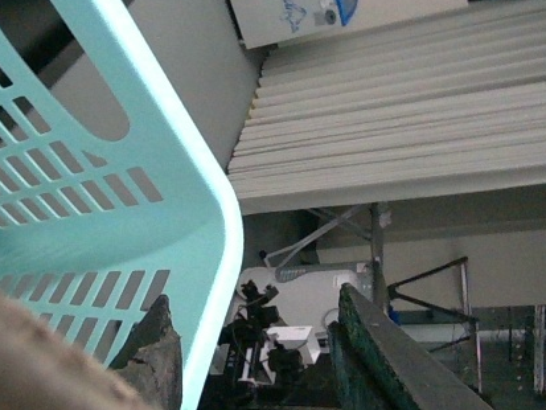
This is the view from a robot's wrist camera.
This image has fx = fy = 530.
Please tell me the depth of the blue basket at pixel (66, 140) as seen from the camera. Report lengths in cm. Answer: The blue basket at pixel (66, 140) is at a depth of 24.7 cm.
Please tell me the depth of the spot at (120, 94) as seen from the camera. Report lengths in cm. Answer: The spot at (120, 94) is at a depth of 21.6 cm.
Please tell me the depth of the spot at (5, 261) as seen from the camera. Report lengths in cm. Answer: The spot at (5, 261) is at a depth of 29.9 cm.
